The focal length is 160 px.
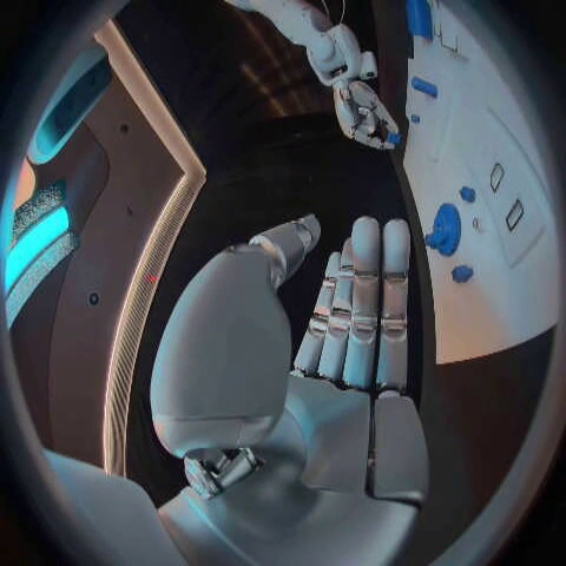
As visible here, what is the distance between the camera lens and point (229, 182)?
1.197 m

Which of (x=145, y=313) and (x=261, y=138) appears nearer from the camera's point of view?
(x=145, y=313)

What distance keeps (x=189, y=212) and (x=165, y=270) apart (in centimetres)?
48.2

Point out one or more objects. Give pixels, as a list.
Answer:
- board (495, 272)

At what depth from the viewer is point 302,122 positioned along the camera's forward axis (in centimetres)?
108.2

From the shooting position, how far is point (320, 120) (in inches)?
40.88

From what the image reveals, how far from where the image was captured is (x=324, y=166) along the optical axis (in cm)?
88.7

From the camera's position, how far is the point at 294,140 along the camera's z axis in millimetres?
1066

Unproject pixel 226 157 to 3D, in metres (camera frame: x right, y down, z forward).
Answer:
(-0.618, -1.063, 1.432)

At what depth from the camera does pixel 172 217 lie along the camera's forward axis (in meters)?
1.150

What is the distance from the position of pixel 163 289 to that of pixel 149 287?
12.2 cm

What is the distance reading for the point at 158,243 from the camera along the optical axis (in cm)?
102.4

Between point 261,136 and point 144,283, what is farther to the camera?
point 261,136

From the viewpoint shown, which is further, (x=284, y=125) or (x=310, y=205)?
(x=284, y=125)

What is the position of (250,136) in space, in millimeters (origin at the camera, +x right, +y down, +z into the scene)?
(-333, -1113, 1258)

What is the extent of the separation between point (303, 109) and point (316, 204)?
33.03 inches

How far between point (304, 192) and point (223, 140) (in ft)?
3.827

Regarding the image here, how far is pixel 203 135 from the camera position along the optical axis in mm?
1342
